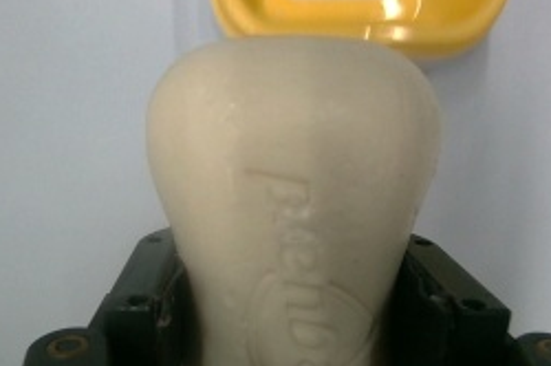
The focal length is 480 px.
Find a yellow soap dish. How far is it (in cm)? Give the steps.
Pixel: (448, 18)
Edge pixels: (219, 19), (494, 19)
Apparent size = 494 - 219 = 275 px
Real size ≈ 8.6 cm
Depth = focal length × real size / apparent size = 480 × 8.6 / 275 = 15.0 cm
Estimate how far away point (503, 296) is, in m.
0.198
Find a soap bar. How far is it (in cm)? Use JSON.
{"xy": [296, 124], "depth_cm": 6.2}
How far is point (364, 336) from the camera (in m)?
0.079
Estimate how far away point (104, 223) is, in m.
0.186
